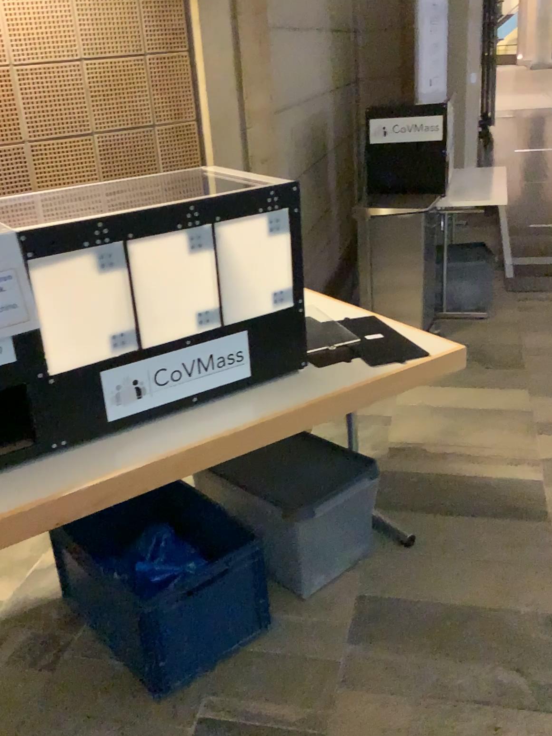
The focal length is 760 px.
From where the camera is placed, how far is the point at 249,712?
6.40 feet

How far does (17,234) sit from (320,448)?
131 centimetres

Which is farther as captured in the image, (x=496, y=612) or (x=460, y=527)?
(x=460, y=527)

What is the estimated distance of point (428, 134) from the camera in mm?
4310

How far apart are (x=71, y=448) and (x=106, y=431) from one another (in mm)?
93

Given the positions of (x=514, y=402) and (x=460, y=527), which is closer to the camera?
(x=460, y=527)

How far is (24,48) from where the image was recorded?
8.40 ft

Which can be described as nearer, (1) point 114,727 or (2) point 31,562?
(1) point 114,727

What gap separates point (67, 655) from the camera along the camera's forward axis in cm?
220

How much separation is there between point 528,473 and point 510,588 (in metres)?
0.69

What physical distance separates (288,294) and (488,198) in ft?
9.85

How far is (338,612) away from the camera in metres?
2.27

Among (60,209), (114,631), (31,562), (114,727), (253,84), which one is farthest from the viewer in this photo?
(253,84)

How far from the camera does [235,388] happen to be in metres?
2.00

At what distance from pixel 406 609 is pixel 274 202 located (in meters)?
1.25

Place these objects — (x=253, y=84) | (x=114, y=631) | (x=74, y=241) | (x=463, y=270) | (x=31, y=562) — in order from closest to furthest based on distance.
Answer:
(x=74, y=241), (x=114, y=631), (x=31, y=562), (x=253, y=84), (x=463, y=270)

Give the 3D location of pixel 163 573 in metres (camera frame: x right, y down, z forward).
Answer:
(-0.30, 0.55, 2.04)

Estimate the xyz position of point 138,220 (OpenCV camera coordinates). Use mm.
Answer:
(-307, -330, 1699)

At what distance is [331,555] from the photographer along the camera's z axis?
240 cm

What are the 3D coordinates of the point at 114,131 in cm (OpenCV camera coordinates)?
(-60, -88, 283)

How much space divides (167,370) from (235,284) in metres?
0.27

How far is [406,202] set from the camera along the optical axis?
171 inches

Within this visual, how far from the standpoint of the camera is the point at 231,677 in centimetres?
207
